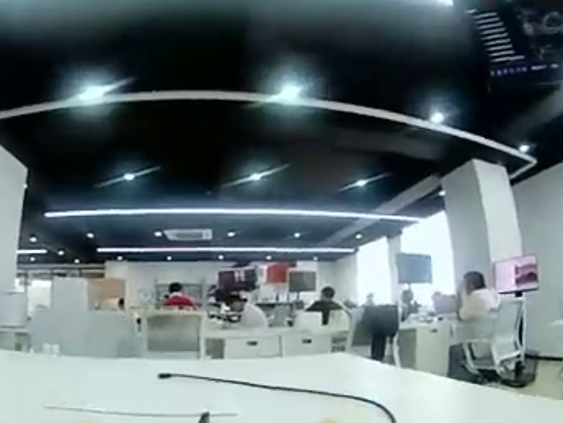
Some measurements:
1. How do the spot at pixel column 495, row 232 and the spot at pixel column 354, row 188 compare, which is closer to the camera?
spot at pixel column 495, row 232
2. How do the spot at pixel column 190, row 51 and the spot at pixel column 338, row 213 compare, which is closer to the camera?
spot at pixel column 190, row 51
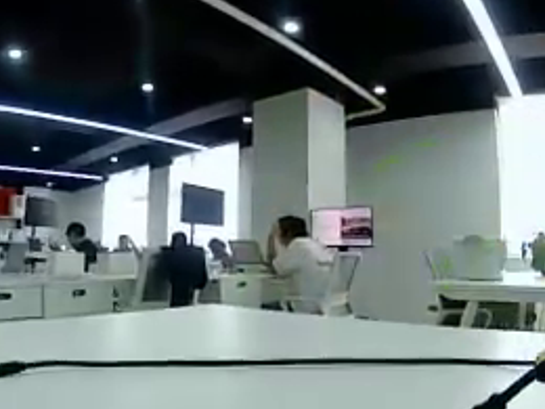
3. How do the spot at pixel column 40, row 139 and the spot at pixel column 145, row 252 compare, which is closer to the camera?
spot at pixel column 145, row 252
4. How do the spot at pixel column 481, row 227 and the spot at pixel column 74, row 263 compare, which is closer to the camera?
spot at pixel column 74, row 263
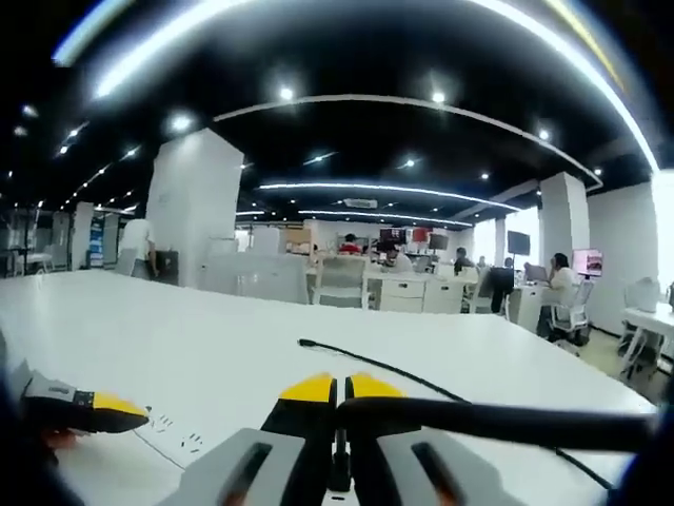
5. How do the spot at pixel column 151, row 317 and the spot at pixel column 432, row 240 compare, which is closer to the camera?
spot at pixel column 151, row 317
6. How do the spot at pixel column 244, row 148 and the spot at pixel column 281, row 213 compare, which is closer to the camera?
spot at pixel column 244, row 148
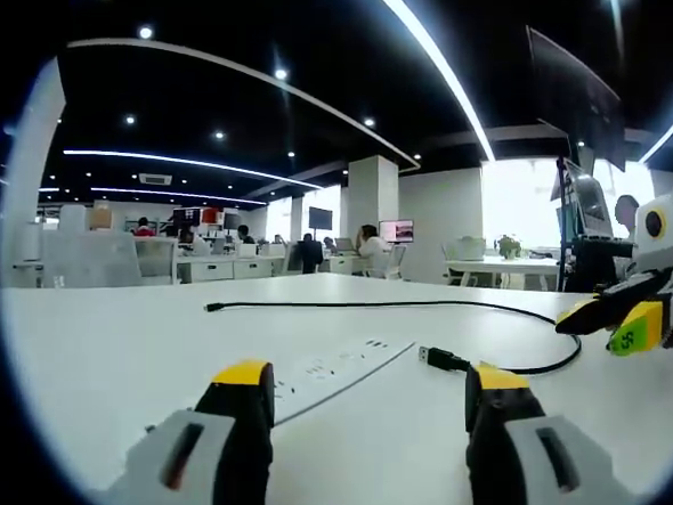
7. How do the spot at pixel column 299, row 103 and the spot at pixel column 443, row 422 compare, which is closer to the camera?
spot at pixel column 443, row 422
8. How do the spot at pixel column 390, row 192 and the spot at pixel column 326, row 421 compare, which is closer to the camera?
spot at pixel column 326, row 421
